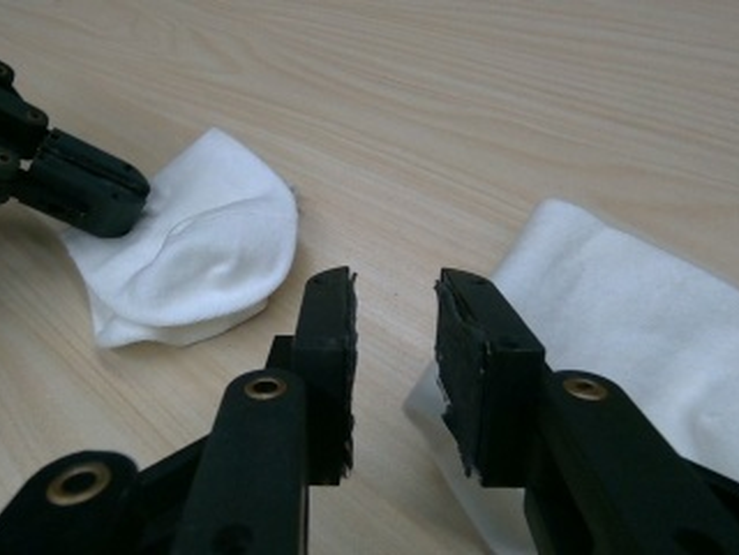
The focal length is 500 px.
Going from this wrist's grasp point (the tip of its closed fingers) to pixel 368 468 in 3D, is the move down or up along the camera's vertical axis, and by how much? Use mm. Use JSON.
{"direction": "down", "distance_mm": 48}

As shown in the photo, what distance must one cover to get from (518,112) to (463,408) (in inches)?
7.37

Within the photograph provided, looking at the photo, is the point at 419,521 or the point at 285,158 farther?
the point at 285,158

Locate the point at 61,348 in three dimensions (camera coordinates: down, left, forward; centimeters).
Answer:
(2.6, 11.2, 17.7)

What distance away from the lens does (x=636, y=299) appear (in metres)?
0.138

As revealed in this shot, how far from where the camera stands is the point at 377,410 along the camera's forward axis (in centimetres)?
15.3

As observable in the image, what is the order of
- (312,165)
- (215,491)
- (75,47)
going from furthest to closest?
(75,47), (312,165), (215,491)

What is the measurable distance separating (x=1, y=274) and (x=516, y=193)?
214 millimetres

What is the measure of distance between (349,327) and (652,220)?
15.4cm

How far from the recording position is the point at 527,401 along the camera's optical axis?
7.5cm

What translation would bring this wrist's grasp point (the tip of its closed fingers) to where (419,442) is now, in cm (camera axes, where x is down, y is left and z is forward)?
(4.1, -1.0, 3.3)

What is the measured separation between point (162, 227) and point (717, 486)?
0.183 meters

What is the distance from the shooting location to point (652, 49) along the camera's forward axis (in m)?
0.253

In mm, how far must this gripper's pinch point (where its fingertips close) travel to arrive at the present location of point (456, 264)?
77

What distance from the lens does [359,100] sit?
0.822 ft

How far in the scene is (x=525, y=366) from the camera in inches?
2.90

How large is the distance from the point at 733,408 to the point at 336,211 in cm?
14.3

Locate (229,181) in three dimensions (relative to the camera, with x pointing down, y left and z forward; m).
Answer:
(-0.038, 0.055, 0.195)

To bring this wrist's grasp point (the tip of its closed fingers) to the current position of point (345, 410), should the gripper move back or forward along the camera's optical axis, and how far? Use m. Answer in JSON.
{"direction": "back", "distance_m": 0.036}

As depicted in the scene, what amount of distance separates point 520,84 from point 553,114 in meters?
0.027

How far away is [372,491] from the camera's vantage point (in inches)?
5.47

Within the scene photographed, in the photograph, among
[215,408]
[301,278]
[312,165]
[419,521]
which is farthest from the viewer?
[312,165]

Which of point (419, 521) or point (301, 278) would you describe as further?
point (301, 278)

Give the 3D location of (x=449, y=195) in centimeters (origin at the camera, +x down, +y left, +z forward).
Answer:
(-3.3, -3.2, 20.5)

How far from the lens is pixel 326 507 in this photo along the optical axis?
0.451 feet

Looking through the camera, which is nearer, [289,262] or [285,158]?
[289,262]

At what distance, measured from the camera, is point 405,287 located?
179 millimetres
